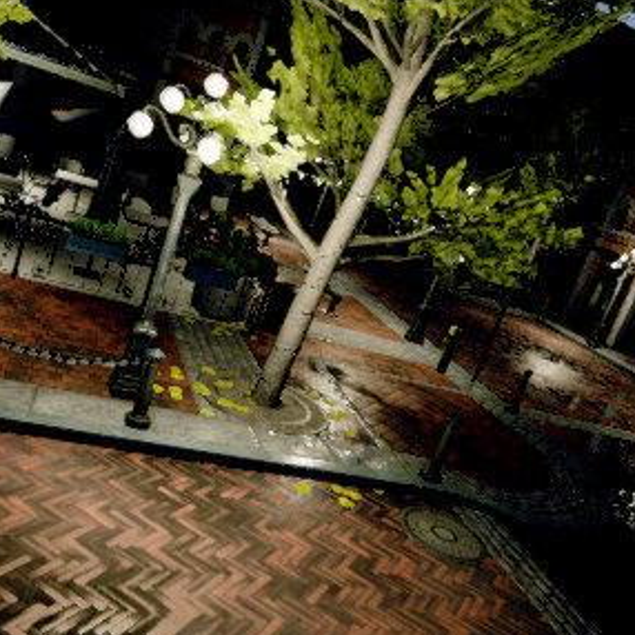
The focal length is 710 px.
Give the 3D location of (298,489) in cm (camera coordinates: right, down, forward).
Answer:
(-21, 188, 772)

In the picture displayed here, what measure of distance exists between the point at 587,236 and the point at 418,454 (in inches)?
947

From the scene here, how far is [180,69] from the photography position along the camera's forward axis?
26.4 metres

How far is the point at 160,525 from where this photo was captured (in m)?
6.23

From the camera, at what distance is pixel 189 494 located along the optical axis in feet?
22.6

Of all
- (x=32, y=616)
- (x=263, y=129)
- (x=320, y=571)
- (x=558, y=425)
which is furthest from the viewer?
(x=558, y=425)

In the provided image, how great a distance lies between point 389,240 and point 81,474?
434 cm

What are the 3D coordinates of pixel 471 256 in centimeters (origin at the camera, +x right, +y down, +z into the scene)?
(189, -74, 874)

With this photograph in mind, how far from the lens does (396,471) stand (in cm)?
875

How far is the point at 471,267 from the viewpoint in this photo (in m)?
8.67

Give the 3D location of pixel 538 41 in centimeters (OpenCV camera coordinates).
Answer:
(212, -264, 685)

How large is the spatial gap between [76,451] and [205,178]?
8.00 m

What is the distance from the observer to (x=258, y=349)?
11.7 metres

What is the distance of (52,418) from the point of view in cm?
705

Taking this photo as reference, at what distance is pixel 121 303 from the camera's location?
11529 mm

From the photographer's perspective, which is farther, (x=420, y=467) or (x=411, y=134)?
(x=411, y=134)

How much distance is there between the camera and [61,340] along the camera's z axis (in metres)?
9.14

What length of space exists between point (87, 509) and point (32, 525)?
0.53m

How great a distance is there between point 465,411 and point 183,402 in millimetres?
5639

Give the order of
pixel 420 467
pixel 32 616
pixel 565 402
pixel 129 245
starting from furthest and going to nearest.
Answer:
pixel 565 402, pixel 129 245, pixel 420 467, pixel 32 616

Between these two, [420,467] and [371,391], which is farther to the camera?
[371,391]

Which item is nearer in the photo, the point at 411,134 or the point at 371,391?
the point at 371,391

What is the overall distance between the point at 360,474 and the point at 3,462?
390cm
